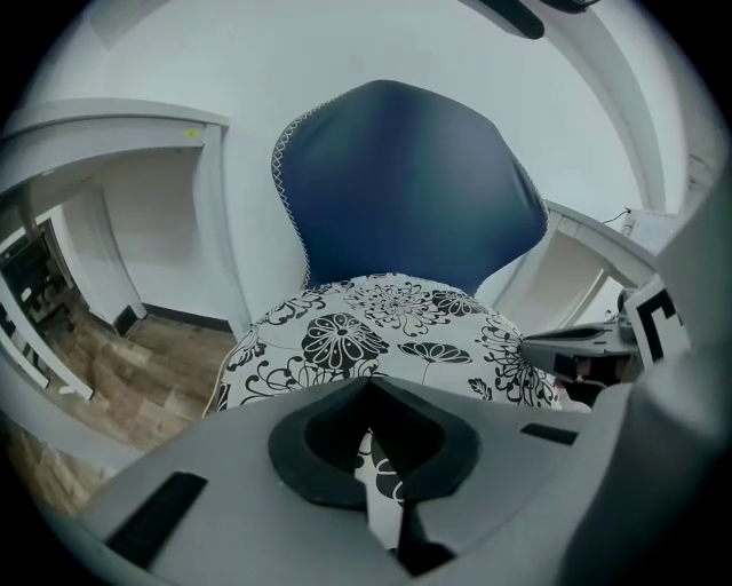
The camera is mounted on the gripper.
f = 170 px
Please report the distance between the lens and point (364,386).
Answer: approximately 9.2 cm
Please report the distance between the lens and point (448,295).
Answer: approximately 25.1 cm
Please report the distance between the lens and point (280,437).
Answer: approximately 4.6 cm
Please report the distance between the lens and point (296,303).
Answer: approximately 18.9 cm
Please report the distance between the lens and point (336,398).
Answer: approximately 7.7 cm
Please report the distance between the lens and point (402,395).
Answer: approximately 7.8 cm
